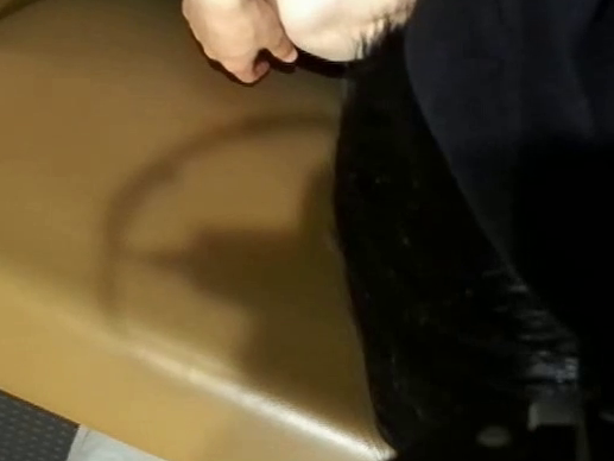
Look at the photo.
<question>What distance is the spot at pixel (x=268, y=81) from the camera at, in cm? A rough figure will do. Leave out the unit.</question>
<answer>88</answer>
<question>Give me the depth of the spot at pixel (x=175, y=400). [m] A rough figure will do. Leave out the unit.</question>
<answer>0.74</answer>
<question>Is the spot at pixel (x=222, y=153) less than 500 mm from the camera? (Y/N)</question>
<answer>N</answer>
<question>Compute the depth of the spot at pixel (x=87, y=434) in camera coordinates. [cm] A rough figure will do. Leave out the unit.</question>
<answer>100</answer>
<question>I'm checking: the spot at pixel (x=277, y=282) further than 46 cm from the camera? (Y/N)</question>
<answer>Y</answer>
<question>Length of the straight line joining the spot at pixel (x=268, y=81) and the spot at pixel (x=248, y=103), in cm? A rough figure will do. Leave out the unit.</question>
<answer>4</answer>
